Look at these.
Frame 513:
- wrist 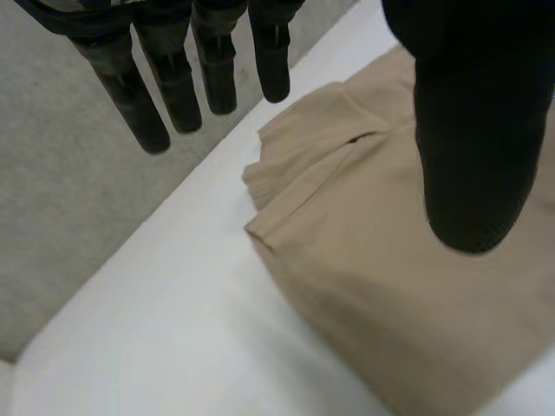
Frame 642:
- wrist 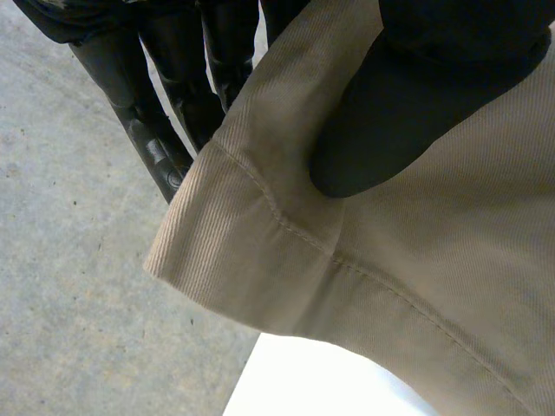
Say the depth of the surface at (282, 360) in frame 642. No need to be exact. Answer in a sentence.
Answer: The z-distance from the camera to the surface at (282, 360) in frame 642 is 423 millimetres.
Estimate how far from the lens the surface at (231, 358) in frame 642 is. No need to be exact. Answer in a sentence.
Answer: From where the picture was taken, the surface at (231, 358) in frame 642 is about 495 millimetres away.
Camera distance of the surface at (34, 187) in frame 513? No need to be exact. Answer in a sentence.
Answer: The surface at (34, 187) in frame 513 is at a depth of 635 millimetres.
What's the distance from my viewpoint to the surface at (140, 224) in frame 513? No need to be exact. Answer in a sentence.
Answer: From the lens, the surface at (140, 224) in frame 513 is about 750 millimetres away.
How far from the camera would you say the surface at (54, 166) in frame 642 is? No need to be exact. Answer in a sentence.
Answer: The surface at (54, 166) in frame 642 lies at roughly 459 millimetres from the camera.
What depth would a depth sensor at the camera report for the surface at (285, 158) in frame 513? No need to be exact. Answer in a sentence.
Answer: The z-distance from the camera to the surface at (285, 158) in frame 513 is 555 millimetres.
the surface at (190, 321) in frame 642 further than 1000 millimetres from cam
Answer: no
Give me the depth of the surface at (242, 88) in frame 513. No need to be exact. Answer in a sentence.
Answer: The distance from the camera to the surface at (242, 88) in frame 513 is 828 millimetres.
